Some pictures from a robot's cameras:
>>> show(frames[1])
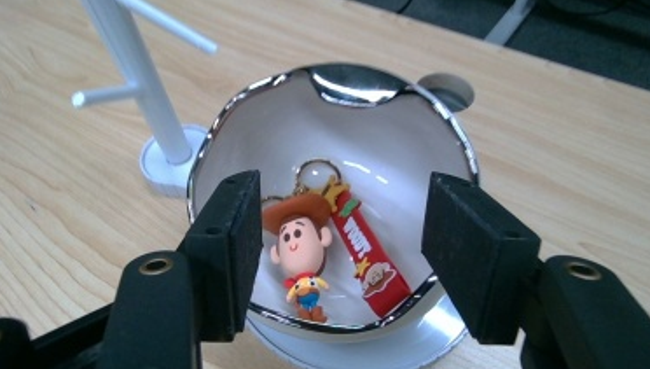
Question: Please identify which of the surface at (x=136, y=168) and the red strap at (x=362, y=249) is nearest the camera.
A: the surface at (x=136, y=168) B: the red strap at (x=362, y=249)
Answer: B

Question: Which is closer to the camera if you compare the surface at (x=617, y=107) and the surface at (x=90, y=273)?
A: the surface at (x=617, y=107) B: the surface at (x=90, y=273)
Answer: B

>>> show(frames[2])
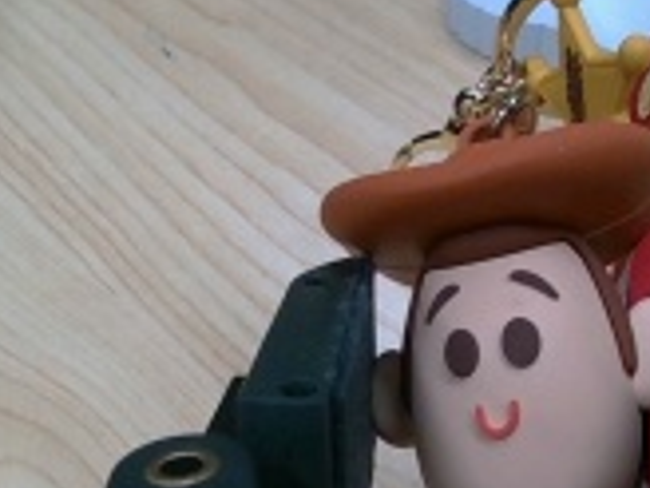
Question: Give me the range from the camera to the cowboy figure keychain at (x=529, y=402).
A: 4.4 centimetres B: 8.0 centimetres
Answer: B

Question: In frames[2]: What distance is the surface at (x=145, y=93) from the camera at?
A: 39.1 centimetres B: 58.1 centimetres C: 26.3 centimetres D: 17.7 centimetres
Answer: C

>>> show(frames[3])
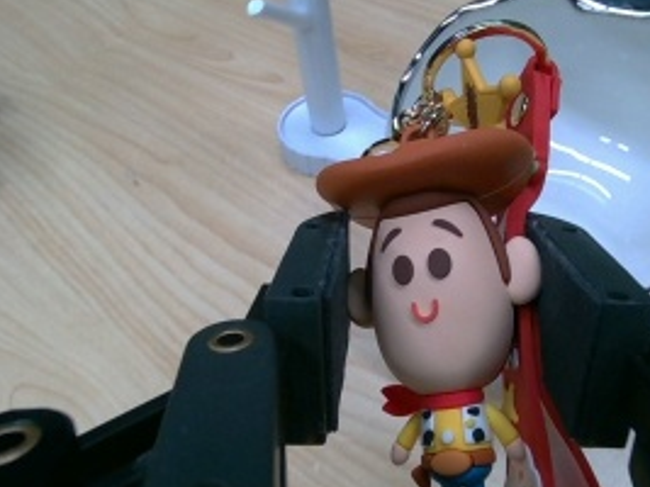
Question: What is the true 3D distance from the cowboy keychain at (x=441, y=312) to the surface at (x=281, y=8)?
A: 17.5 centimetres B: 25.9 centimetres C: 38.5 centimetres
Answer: A

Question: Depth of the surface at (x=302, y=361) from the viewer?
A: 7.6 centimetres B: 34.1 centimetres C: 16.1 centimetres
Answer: A

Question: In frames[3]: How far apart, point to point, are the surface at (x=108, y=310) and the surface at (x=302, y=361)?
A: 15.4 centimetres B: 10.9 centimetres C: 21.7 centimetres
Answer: C

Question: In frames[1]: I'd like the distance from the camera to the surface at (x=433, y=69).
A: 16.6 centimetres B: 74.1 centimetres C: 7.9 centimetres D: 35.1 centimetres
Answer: D

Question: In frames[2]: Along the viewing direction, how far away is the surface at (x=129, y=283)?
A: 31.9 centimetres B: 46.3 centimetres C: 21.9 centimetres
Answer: C

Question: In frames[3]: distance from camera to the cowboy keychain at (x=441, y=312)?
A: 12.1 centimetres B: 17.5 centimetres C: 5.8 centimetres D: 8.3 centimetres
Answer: D

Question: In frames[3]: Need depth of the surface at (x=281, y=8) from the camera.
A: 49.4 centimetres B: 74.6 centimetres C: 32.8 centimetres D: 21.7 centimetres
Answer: D

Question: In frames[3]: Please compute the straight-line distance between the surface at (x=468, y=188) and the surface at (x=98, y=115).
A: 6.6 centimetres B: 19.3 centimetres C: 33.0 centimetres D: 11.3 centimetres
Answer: C

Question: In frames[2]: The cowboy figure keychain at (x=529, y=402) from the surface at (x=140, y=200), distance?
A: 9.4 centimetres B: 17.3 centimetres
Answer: B

